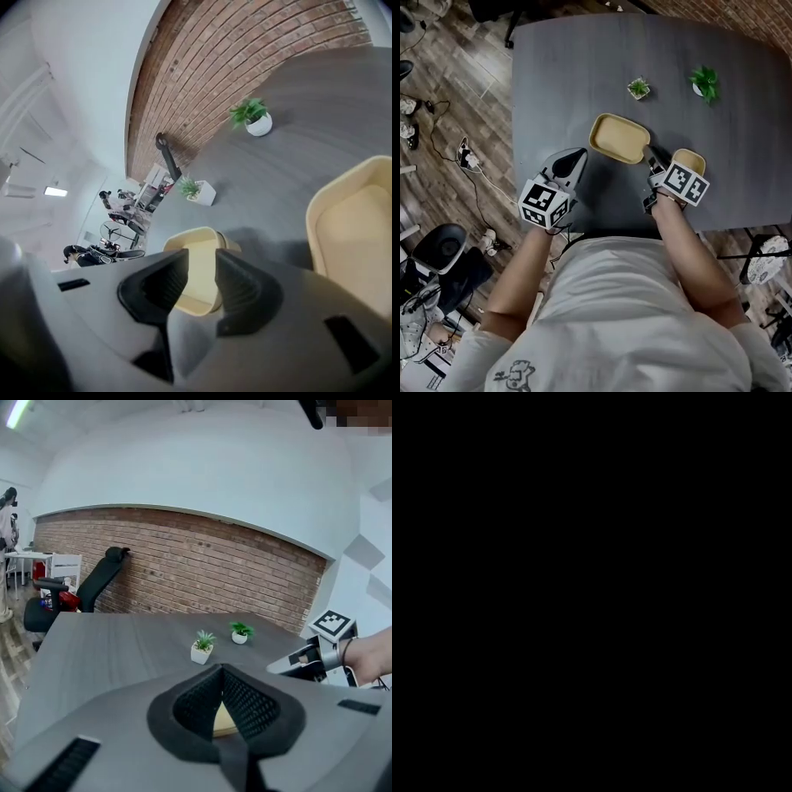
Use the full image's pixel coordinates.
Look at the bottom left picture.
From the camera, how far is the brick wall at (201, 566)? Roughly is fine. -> The range from the camera to the brick wall at (201, 566) is 111 cm.
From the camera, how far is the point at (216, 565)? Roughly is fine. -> The range from the camera to the point at (216, 565) is 108 cm.
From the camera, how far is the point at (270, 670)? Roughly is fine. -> The range from the camera to the point at (270, 670) is 19 cm.
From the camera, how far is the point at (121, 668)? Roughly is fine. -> The range from the camera to the point at (121, 668) is 27 cm.
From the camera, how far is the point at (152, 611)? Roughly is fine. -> The range from the camera to the point at (152, 611) is 130 cm.
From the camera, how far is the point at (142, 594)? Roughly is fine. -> The range from the camera to the point at (142, 594) is 129 cm.
